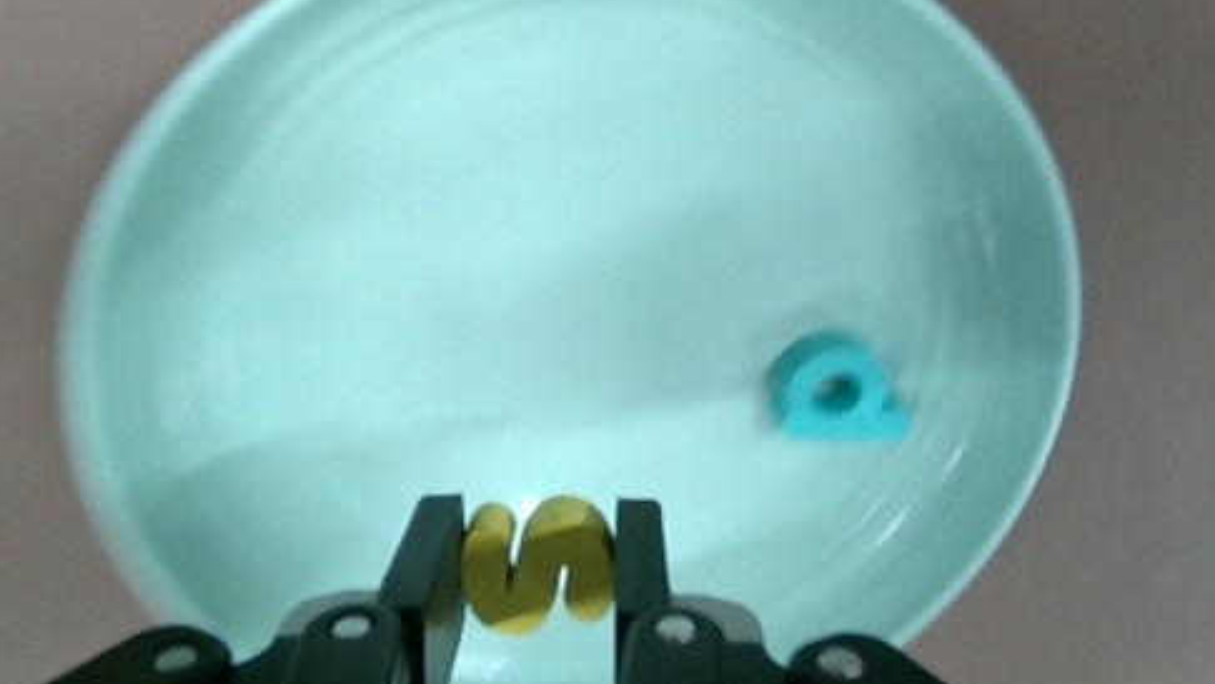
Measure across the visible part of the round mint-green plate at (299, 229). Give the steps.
Physical size ≈ 18.9 cm
Edge pixels: (69, 273), (1078, 278)
Apparent size = √((1078 - 69)² + (278 - 273)²) = 1009 px
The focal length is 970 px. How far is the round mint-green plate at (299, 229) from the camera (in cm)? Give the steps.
Depth = focal length × physical size / apparent size = 970 × 18.9 / 1009 = 18.2 cm
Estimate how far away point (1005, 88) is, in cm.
17.6
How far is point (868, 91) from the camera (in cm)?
19.0
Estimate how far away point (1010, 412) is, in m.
0.211
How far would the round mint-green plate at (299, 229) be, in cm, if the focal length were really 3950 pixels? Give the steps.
Depth = focal length × physical size / apparent size = 3950 × 18.9 / 1009 = 74.0 cm
